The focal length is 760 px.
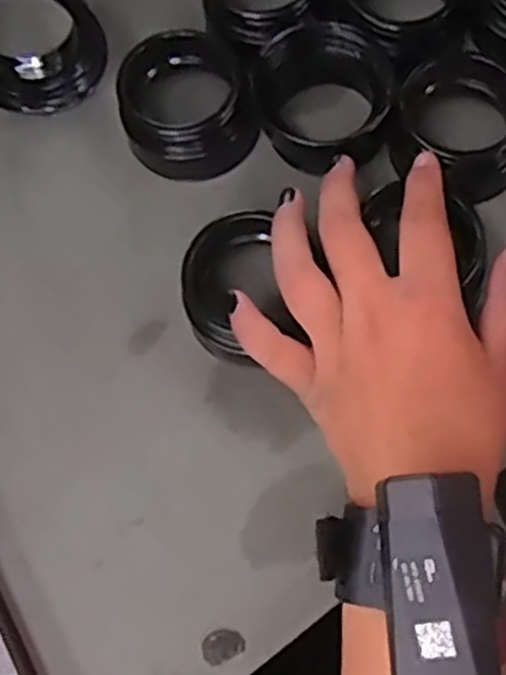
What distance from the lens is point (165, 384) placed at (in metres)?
0.342

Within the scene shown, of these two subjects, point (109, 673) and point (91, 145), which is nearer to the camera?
point (109, 673)

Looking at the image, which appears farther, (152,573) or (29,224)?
(29,224)

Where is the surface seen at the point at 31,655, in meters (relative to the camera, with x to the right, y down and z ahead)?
(-0.086, 0.126, 0.308)

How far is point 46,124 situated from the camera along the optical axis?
0.388 m

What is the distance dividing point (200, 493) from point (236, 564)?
34 millimetres

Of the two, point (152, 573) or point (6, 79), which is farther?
point (6, 79)

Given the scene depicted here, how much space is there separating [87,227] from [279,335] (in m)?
0.124

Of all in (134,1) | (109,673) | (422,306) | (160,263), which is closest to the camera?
(422,306)

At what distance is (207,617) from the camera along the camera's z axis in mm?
307

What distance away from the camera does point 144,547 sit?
1.041ft

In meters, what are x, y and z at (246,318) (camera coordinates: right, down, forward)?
(-0.002, -0.007, 0.304)

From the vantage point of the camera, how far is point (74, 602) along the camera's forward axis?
0.314 m

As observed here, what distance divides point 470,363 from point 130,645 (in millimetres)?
175

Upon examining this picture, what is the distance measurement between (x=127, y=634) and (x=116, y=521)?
1.77 inches

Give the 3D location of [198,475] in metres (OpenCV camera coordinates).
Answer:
(-0.022, 0.059, 0.324)

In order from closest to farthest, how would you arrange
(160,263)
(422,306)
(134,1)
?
(422,306) < (160,263) < (134,1)

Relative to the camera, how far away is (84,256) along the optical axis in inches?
14.57

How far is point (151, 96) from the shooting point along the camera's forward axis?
388mm

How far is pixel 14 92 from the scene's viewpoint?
380mm

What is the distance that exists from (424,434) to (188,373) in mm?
117

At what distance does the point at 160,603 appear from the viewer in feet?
1.018

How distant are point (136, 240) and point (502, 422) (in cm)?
19.1
